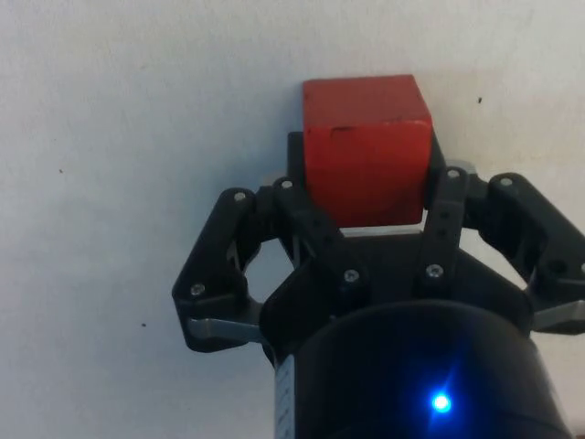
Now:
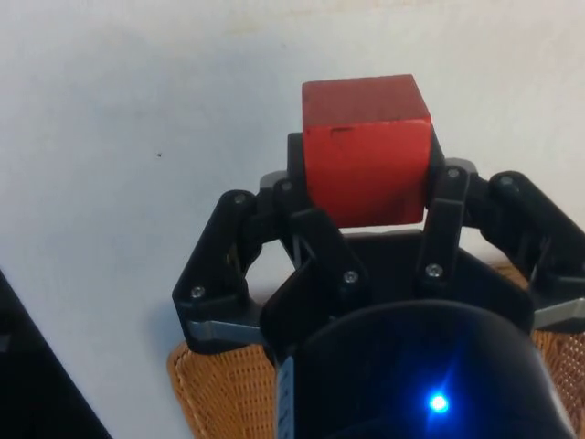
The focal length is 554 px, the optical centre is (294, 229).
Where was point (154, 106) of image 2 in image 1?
[132, 278]
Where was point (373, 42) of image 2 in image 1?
hidden
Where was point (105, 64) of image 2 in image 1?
[70, 237]
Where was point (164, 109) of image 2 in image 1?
[145, 281]
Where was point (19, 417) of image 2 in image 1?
out of view
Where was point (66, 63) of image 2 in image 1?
[24, 237]
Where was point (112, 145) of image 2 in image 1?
[88, 316]
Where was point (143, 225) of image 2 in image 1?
[132, 392]
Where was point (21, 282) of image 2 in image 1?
out of view
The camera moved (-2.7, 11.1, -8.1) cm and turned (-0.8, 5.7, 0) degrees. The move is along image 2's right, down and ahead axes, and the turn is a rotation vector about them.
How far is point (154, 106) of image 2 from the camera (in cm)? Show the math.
In image 1: (132, 278)
Lens distortion: small
Without the rotation = (132, 278) rotated by (0.8, -5.7, 0) degrees = (70, 272)
Disparity in y = 272 - 106 = 166 px
Pixels from centre = 272 - 229 = 43 px
Depth = (focal length · move down - pixels from centre · move ahead) / disparity = (554 · 11.1 - 43 · (-8.1)) / 166 = (6149.4 - (-348.3)) / 166 = 6497.7 / 166 = 39.1 cm
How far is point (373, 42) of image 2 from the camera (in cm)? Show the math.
In image 1: hidden, so can't triangulate
Depth by eye ≈ 37.4 cm
